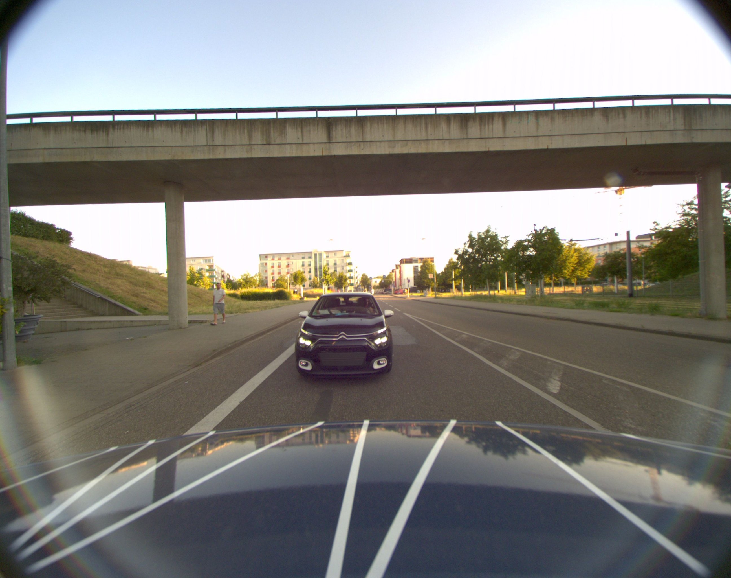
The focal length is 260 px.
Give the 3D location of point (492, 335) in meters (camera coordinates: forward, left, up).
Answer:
(8.77, -4.30, -1.48)

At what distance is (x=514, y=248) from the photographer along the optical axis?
1982 centimetres

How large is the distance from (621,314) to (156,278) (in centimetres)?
3330

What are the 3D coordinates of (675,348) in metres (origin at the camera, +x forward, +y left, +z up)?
(6.67, -8.03, -1.46)

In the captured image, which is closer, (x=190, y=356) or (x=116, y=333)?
(x=190, y=356)

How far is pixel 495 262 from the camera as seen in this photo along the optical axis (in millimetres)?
24939

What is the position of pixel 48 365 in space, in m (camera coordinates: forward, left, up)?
(5.64, 7.00, -1.61)

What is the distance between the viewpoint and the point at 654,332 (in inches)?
329

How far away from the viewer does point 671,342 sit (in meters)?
7.36

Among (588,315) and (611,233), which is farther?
(611,233)

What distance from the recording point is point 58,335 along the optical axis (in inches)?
429

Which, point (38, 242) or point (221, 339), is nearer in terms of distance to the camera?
point (221, 339)

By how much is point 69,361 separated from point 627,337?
50.3ft

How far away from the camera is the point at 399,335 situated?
8955mm

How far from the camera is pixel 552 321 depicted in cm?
1211

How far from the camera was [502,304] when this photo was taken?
66.7 feet

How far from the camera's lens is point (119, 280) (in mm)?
18601

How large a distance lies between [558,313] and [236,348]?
15752 millimetres

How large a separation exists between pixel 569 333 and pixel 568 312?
21.7 ft

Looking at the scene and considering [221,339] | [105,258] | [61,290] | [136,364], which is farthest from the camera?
[105,258]

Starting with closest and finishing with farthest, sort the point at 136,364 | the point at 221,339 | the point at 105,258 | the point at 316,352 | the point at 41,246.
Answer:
the point at 316,352 → the point at 136,364 → the point at 221,339 → the point at 41,246 → the point at 105,258

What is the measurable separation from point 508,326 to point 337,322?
843 centimetres

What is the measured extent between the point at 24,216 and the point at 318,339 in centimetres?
2705
